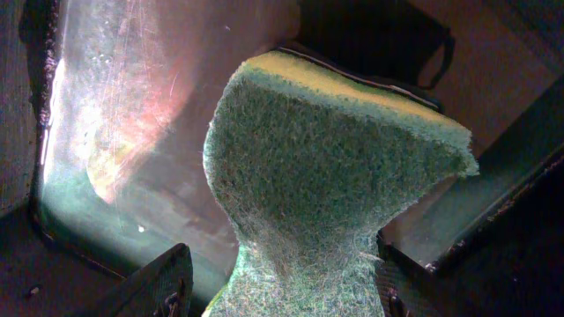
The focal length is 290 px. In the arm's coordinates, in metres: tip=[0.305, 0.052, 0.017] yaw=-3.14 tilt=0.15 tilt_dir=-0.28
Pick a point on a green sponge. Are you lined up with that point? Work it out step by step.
Green sponge: pixel (328, 151)
Going straight down, the gripper lands at: (281, 259)
Error right in the picture ≈ 0.012 m
Error up in the picture ≈ 0.044 m
Picture right, in the arm's axes = (cos(yaw), sin(yaw)) = (cos(-3.14), sin(-3.14)) = (-1.000, -0.002)
Picture up, in the arm's axes = (-sin(yaw), cos(yaw)) = (0.002, -1.000)
Move = error right × picture right + error up × picture up = 0.012 × (-1.000, -0.002) + 0.044 × (0.002, -1.000) = (-0.012, -0.044) m
New position = tip + move = (0.305, 0.052) + (-0.012, -0.044) = (0.293, 0.008) m
Distance to move = √((-0.012)² + (-0.044)²) = 0.046 m
Lined up (within 0.02 m)? 0.046 ≥ 0.02, so no
